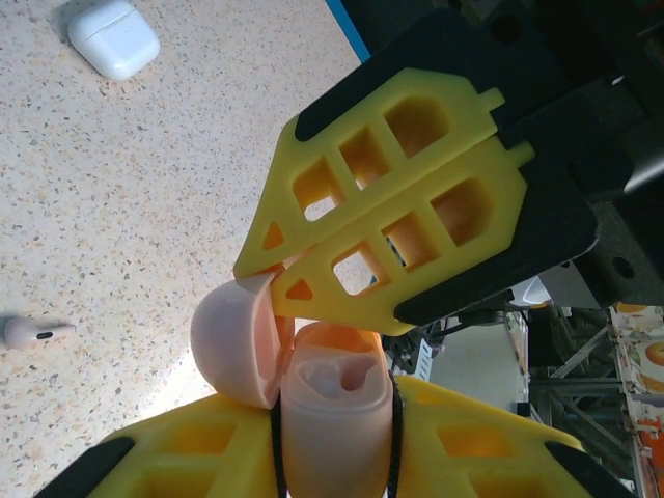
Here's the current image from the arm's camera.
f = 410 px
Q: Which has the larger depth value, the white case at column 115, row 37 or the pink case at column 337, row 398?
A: white case
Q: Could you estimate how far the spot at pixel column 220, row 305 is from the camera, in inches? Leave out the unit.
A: 2.9
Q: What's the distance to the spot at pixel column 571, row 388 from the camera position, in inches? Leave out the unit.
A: 134.0
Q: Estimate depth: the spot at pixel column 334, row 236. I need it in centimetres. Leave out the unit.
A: 8.3
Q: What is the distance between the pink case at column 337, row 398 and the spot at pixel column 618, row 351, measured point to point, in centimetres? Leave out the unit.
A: 424.2
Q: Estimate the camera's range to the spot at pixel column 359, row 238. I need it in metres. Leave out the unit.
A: 0.081
